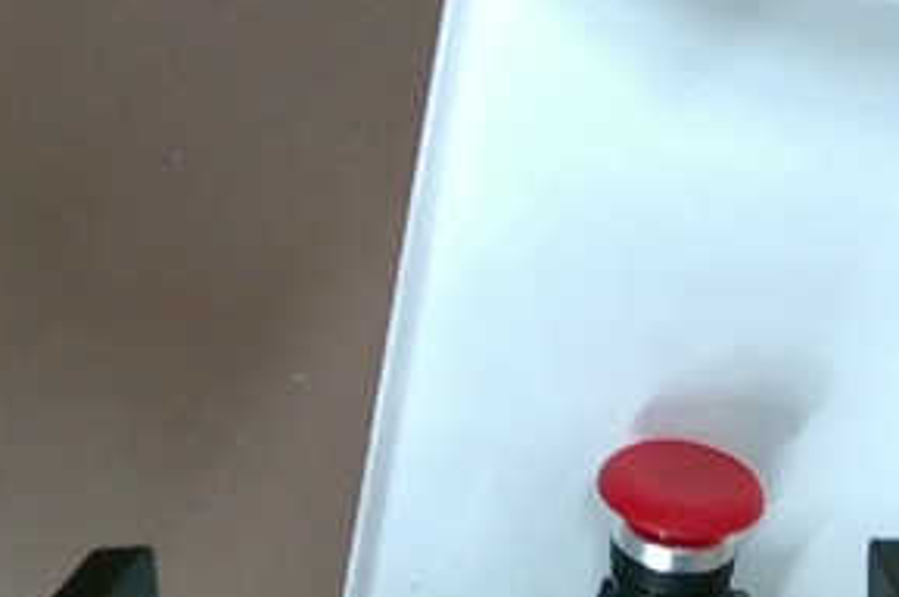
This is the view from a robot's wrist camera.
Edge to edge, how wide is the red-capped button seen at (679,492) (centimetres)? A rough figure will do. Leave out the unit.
4
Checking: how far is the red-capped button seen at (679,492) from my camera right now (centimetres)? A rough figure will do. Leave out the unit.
27
